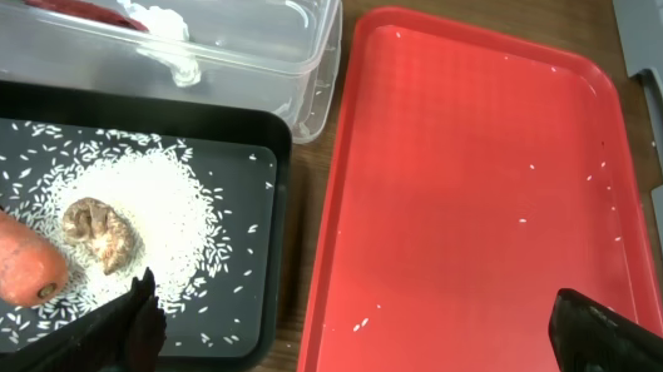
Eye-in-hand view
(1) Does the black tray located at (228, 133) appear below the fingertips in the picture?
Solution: nope
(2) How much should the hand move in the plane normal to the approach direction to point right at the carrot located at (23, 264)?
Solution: 19.7 cm to the left, then 8.5 cm down
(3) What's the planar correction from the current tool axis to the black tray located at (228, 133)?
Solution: 10.3 cm to the left, then 4.9 cm down
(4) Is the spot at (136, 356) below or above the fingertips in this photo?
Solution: below
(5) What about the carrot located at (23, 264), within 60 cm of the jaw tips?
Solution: yep
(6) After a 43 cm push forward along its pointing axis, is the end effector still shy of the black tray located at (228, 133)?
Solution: nope
